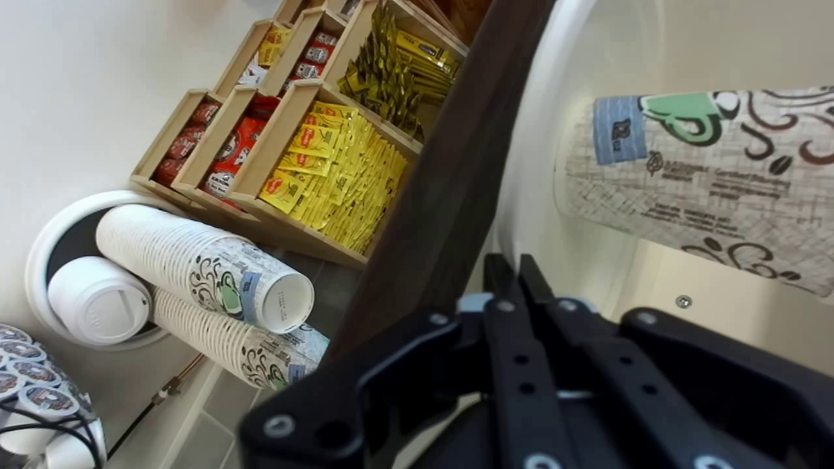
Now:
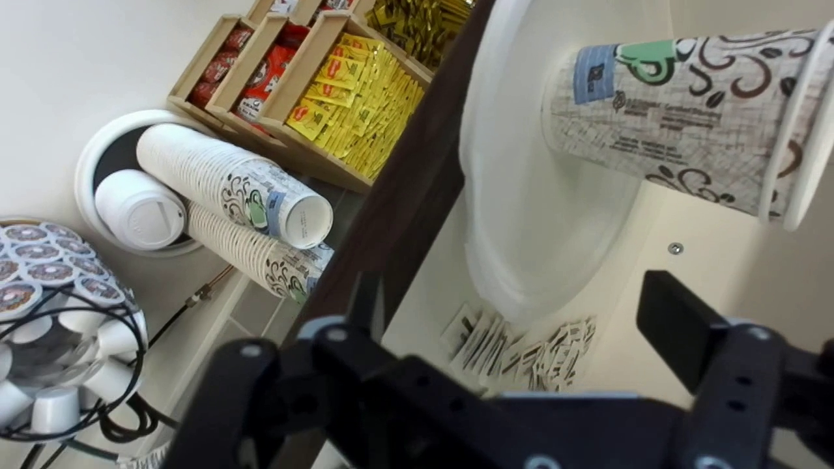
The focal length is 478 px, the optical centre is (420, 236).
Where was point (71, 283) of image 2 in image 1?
[15, 395]
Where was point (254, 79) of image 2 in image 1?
[223, 152]
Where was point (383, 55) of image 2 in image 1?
[358, 121]
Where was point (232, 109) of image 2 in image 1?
[200, 185]
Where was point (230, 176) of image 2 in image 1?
[199, 258]
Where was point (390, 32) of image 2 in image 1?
[364, 98]
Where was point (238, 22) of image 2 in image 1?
[205, 96]
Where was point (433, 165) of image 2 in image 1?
[436, 239]
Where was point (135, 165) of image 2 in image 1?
[95, 251]
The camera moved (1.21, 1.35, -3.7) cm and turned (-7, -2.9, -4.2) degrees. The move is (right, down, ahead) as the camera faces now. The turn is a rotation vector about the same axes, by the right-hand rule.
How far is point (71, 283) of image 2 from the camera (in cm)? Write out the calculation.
Same point in image 1: (15, 395)
Lens distortion: small
With the camera's turn undone = (15, 395) rotated by (7, 2.9, 4.2) degrees = (58, 301)
Disparity in y = 301 - 283 = 18 px
Pixels from centre = 301 - 236 = 65 px
Depth = (focal length * move down - pixels from centre * move ahead) / disparity = (478 * 1.35 - 65 * (-3.7)) / 18 = (645.3 - (-240.5)) / 18 = 885.8 / 18 = 49.2 cm
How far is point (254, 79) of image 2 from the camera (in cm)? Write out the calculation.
Same point in image 1: (223, 152)
Lens distortion: small
With the camera's turn undone = (223, 152) rotated by (7, 2.9, 4.2) degrees = (254, 79)
Disparity in x = 254 - 254 = 0 px, too small to triangulate
Estimated depth: about 63.9 cm
